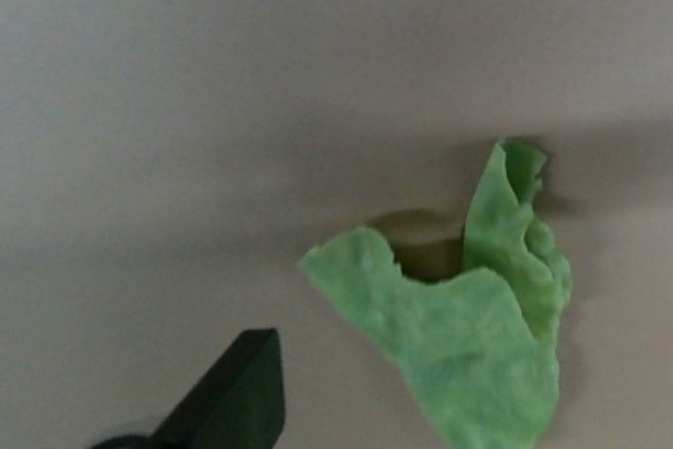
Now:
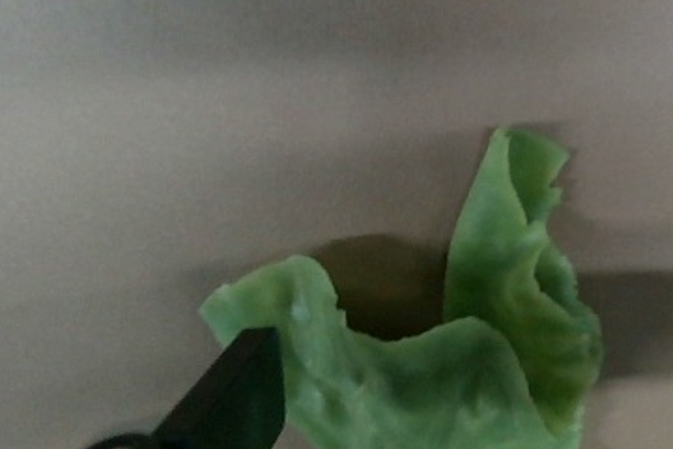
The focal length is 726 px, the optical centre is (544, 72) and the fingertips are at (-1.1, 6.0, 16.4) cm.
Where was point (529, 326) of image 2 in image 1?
[521, 271]
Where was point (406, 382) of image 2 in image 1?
[440, 309]
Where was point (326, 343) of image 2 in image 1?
[386, 284]
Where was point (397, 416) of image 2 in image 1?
[435, 329]
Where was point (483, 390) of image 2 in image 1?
[491, 314]
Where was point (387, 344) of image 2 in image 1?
[429, 286]
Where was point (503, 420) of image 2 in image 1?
[505, 331]
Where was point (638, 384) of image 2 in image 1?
[599, 304]
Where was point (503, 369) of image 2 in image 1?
[504, 301]
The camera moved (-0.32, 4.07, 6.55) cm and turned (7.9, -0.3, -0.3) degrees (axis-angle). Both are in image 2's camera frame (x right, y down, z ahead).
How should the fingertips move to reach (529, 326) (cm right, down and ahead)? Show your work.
Same point in image 1: (521, 271)
Lens distortion: small
Corrected for the turn = (521, 271) rotated by (-7.9, 0.3, 0.3) degrees = (522, 383)
Disparity in y = 383 − 326 = 57 px
Pixels from centre = 383 − 72 = 311 px
Depth = (focal length × move down − pixels from centre × move ahead) ÷ disparity = (726 × 4.07 − 311 × 6.55) ÷ 57 = (2954.82 − 2037.05) ÷ 57 = 917.77 ÷ 57 = 16.1 cm
Right of the camera = (x − centre x) × depth ÷ focal length = (529 − 544) × 16.1 ÷ 726 = -0.3 cm
Down from the camera = (y − centre y) × depth ÷ focal length = (326 − 72) × 16.1 ÷ 726 = 5.6 cm
From the fingertips = (right, down, depth) − fingertips = (-0.3, 5.6, 16.1) − (-1.1, 6.0, 16.4) = (0.8, -0.4, -0.3) cm
Is that point where the fingertips would close? yes
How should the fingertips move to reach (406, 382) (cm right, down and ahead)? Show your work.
Same point in image 1: (440, 309)
Lens distortion: small
Corrected for the turn = (440, 309) rotated by (-7.9, 0.3, 0.3) degrees = (436, 425)
Disparity in y = 425 − 382 = 43 px
Pixels from centre = 425 − 72 = 353 px
Depth = (focal length × move down − pixels from centre × move ahead) ÷ disparity = (726 × 4.07 − 353 × 6.55) ÷ 43 = (2954.82 − 2312.15) ÷ 43 = 642.67 ÷ 43 = 14.9 cm
Right of the camera = (x − centre x) × depth ÷ focal length = (406 − 544) × 14.9 ÷ 726 = -2.8 cm
Down from the camera = (y − centre y) × depth ÷ focal length = (382 − 72) × 14.9 ÷ 726 = 6.4 cm
From the fingertips = (right, down, depth) − fingertips = (-2.8, 6.4, 14.9) − (-1.1, 6.0, 16.4) = (-1.7, 0.4, -1.5) cm
Is that point where the fingertips would close? yes
